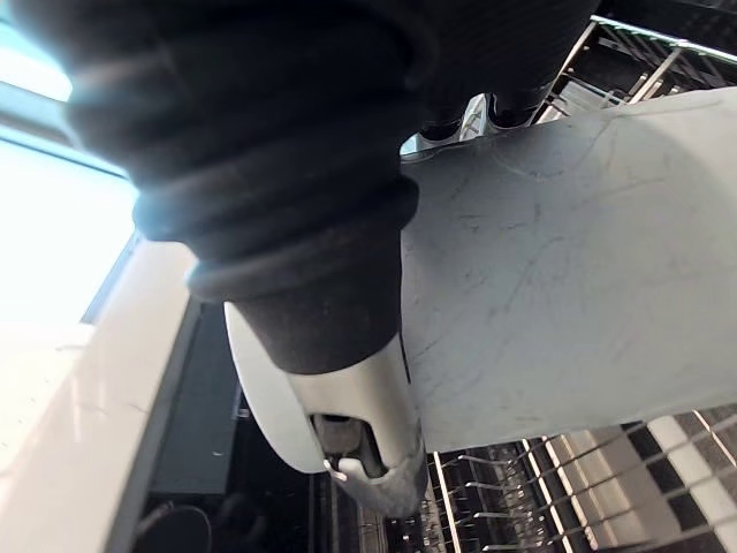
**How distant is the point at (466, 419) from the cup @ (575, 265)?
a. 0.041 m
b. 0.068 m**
a

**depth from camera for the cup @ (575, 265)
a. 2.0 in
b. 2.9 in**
b

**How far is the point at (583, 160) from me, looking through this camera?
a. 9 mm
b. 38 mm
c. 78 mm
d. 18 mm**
c

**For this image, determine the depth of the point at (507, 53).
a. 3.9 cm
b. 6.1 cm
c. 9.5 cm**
b

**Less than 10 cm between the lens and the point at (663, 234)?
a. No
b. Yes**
b

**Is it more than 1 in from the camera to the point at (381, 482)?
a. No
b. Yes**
b

